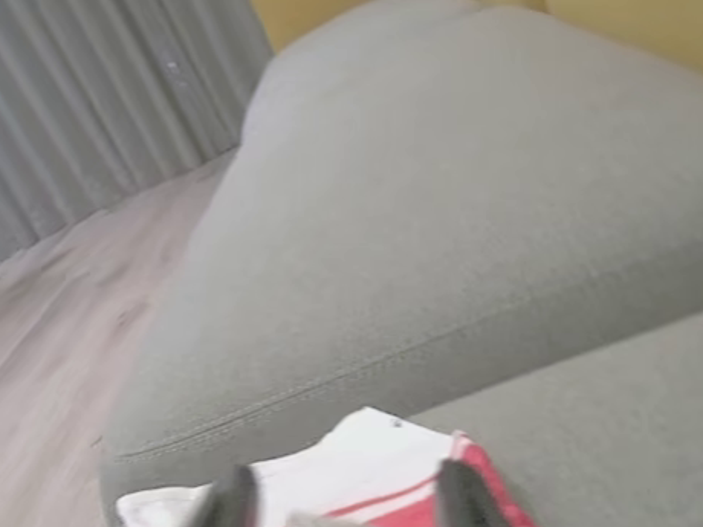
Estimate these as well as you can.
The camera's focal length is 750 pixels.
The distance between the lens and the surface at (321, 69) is 1.514 metres.
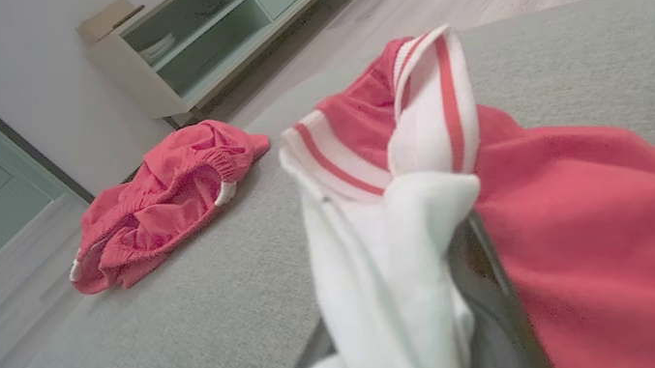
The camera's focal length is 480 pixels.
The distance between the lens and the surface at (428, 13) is 1.604 metres.
